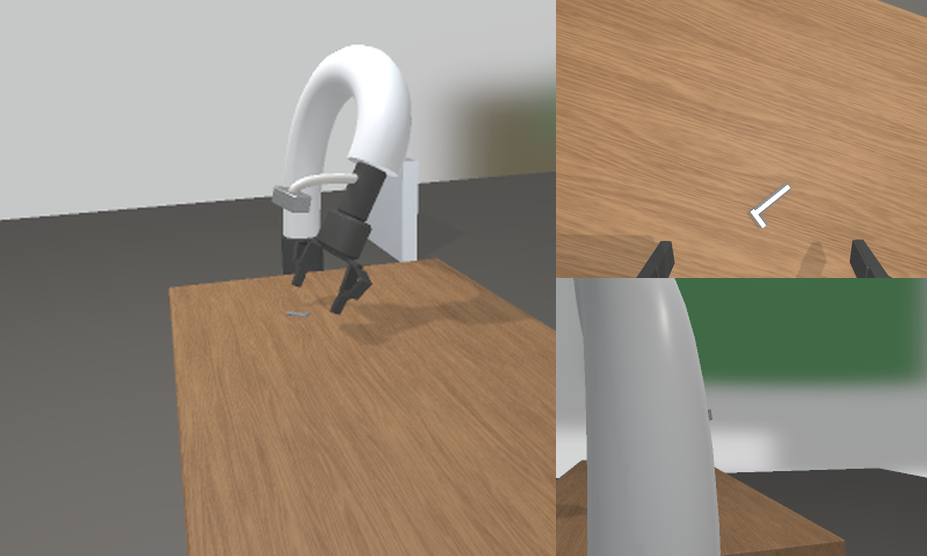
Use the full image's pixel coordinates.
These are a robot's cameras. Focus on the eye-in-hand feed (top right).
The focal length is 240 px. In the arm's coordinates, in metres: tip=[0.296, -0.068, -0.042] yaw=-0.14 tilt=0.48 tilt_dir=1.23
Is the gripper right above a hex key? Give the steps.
Hex key: pixel (766, 204)
Spot straight below the gripper: (758, 240)
Error right in the picture ≈ 0.006 m
Error up in the picture ≈ 0.024 m
Picture right, in the arm's axes = (cos(yaw), sin(yaw)) = (cos(-0.14), sin(-0.14)) = (0.990, -0.140)
Picture up, in the arm's axes = (-sin(yaw), cos(yaw)) = (0.140, 0.990)
Move = error right × picture right + error up × picture up = 0.006 × (0.990, -0.140) + 0.024 × (0.140, 0.990) = (0.009, 0.023) m
Target = tip + move = (0.296, -0.068) + (0.009, 0.023) = (0.305, -0.045) m
Length of the move = √(0.009² + 0.023²) = 0.025 m
Lined up (within 0.02 m)? 0.025 ≥ 0.02, so no
